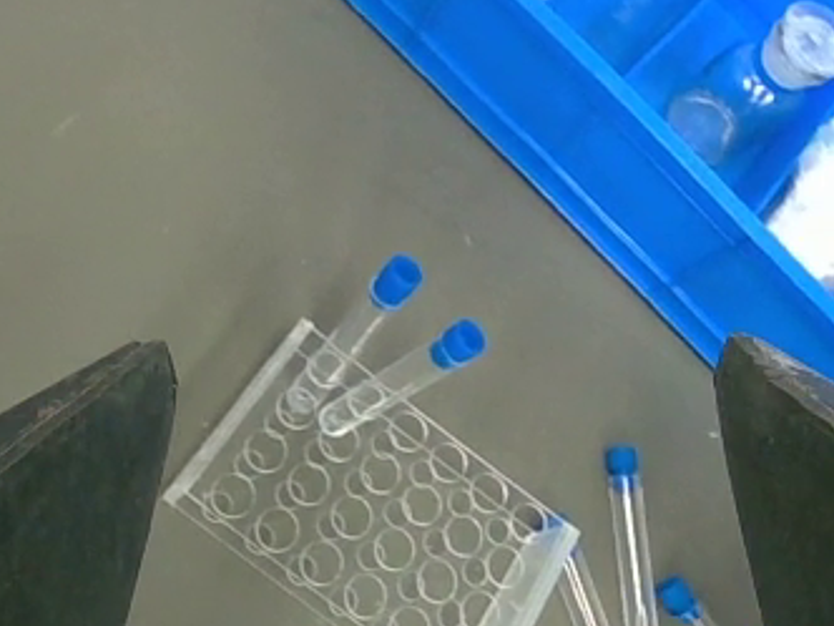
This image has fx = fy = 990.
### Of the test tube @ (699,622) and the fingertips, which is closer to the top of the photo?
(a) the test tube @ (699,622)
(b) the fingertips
b

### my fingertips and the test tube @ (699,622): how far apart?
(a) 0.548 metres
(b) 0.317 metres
b

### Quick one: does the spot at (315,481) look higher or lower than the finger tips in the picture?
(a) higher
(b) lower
b

